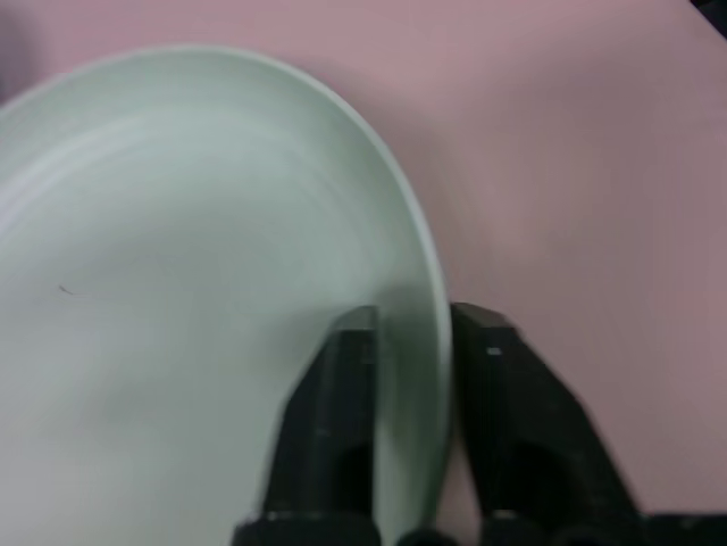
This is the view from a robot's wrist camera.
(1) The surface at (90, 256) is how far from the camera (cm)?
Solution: 14 cm
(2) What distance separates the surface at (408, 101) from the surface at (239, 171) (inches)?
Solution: 2 in
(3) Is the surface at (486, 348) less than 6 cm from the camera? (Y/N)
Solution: N
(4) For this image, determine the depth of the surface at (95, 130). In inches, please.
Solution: 6 in
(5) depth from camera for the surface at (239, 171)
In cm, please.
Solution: 13 cm
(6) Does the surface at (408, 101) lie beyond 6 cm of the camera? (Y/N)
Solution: Y
